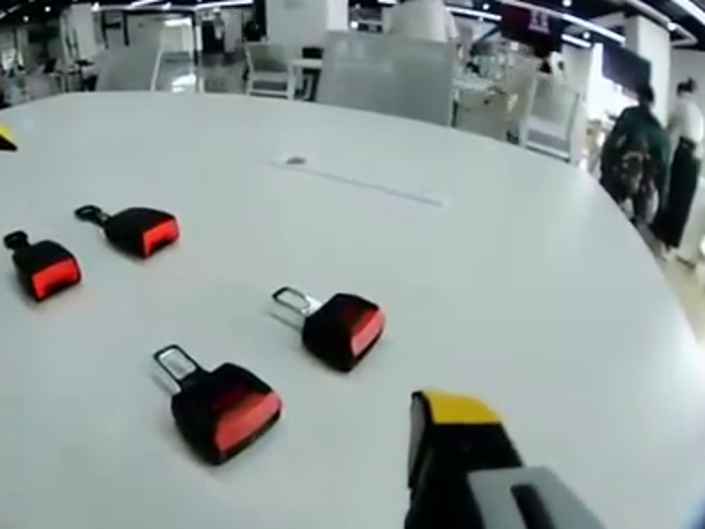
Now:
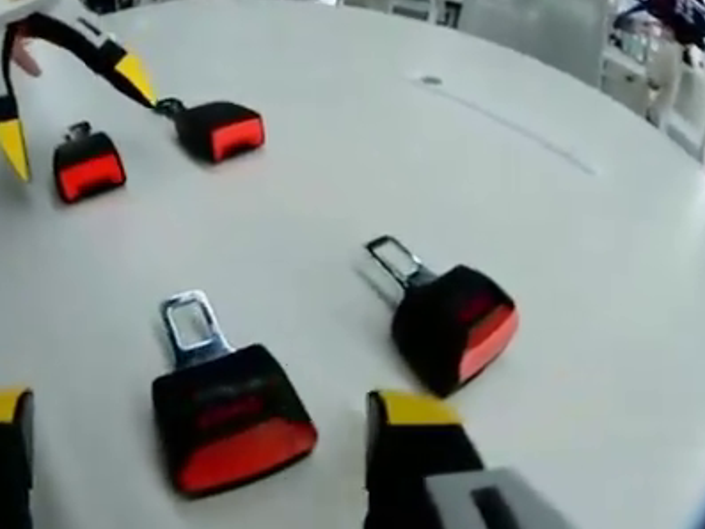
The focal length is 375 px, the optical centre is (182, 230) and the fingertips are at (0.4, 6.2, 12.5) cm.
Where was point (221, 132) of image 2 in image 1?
[148, 233]
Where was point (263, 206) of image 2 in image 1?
[191, 283]
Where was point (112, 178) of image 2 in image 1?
[70, 277]
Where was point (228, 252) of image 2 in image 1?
[178, 317]
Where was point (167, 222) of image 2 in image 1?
[126, 305]
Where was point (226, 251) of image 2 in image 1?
[177, 316]
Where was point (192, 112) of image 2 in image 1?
[117, 218]
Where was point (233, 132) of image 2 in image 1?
[157, 232]
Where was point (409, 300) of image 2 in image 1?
[308, 323]
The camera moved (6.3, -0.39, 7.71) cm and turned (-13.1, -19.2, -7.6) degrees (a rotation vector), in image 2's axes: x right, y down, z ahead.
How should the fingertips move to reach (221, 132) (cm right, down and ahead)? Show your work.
Match in image 1: (148, 233)
Lens distortion: small
Without the rotation = (148, 233) rotated by (13.1, 19.2, 7.6) degrees = (283, 148)
Parallax in x = 283 − 221 = 62 px
Pixels from centre = 283 − 182 = 101 px
Depth = (focal length × move right − pixels from centre × move ahead) ÷ parallax = (375 × 6.3 − 101 × 7.71) ÷ 62 = (2362.5 − 778.71) ÷ 62 = 1583.79 ÷ 62 = 25.5 cm
Right of the camera ≈ 2.7 cm
Down from the camera ≈ -6.9 cm
From the fingertips = (right, down, depth) − fingertips = (2.7, -6.9, 25.5) − (0.4, 6.2, 12.5) = (2.3, -13.1, 13.0) cm
Between the fingers? no
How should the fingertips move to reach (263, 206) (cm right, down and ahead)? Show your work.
Match in image 1: (191, 283)
Lens distortion: small
Without the rotation = (191, 283) rotated by (13.1, 19.2, 7.6) degrees = (321, 206)
Parallax in x = 321 − 263 = 58 px
Pixels from centre = 321 − 182 = 139 px
Depth = (focal length × move right − pixels from centre × move ahead) ÷ parallax = (375 × 6.3 − 139 × 7.71) ÷ 58 = (2362.5 − 1071.69) ÷ 58 = 1290.81 ÷ 58 = 22.3 cm
Right of the camera = (x − centre x) × depth ÷ focal length = (263 − 182) × 22.3 ÷ 375 = 4.8 cm
Down from the camera = (y − centre y) × depth ÷ focal length = (206 − 230) × 22.3 ÷ 375 = -1.4 cm
From the fingertips = (right, down, depth) − fingertips = (4.8, -1.4, 22.3) − (0.4, 6.2, 12.5) = (4.4, -7.6, 9.8) cm
Between the fingers? no
